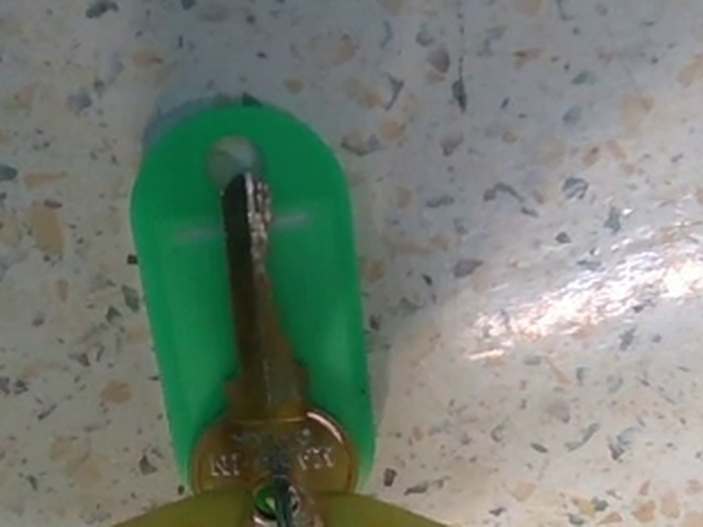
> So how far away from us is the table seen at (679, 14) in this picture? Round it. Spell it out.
nine centimetres
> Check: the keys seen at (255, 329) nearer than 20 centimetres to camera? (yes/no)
yes
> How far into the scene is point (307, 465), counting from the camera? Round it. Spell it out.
nine centimetres
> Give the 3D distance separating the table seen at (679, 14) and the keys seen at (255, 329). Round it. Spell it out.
five centimetres
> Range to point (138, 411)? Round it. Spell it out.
ten centimetres
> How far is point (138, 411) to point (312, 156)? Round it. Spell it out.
three centimetres
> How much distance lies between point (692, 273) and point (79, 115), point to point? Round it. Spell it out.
seven centimetres
